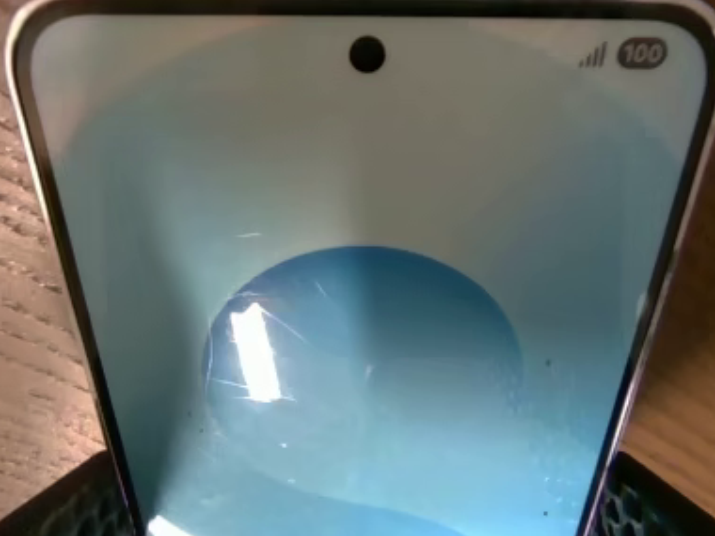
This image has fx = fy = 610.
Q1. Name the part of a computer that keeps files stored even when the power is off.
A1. A storage drive, such as a hard disk or solid-state drive, keeps files when the power is off.

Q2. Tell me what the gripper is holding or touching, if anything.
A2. The phone sits between the gripper's fingers, but it's not clear from this view whether they are touching it.

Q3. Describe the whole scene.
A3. A smartphone with a lit screen fills most of the view, showing a pale wallpaper with a rounded blue shape. Bright light reflects off the scratched, slightly speckled screen. Brown, wood-like surfaces are visible on both sides, and dark textured gripper fingers show at the bottom corners.

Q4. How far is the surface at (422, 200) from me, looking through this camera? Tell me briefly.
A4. Relative to the camera, the surface at (422, 200) sits at a depth of 6.6 centimeters.

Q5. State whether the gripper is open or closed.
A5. The gripper is open, with its two dark fingers far apart at the lower left and lower right edges.

